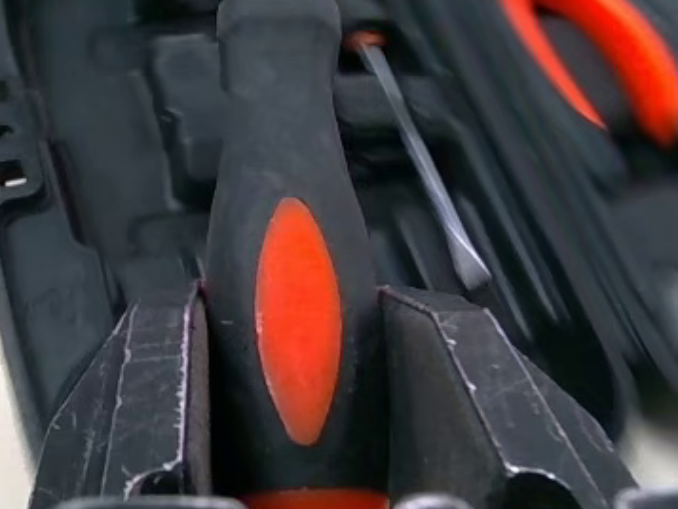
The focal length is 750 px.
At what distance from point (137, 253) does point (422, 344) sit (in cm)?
13.0

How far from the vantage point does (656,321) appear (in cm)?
19.9

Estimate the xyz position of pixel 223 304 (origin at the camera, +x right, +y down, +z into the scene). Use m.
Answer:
(-0.014, 0.006, 0.088)

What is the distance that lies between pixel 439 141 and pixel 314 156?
132mm

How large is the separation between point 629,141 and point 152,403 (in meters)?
0.211

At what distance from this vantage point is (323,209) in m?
0.093

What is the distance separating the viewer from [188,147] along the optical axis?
20.1cm

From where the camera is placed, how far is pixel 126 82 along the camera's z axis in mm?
227

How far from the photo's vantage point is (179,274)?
0.187 meters

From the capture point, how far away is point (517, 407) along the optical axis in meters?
0.066

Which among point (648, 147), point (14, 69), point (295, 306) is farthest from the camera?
point (648, 147)

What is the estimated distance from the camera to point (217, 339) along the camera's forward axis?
3.38 inches

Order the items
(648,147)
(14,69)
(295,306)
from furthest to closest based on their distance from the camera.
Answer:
(648,147) > (14,69) > (295,306)

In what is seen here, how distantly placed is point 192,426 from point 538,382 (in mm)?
31

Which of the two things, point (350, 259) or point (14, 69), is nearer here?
point (350, 259)

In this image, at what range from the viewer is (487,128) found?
0.220m

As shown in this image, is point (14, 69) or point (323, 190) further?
point (14, 69)

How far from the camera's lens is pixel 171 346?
0.071m

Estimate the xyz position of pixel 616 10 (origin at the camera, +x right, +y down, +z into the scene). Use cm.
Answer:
(8.6, -7.7, 25.2)

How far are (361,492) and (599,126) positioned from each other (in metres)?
0.172

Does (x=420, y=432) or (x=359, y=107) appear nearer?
(x=420, y=432)

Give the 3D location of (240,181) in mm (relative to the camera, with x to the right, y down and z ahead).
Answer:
(-12, -9, 94)
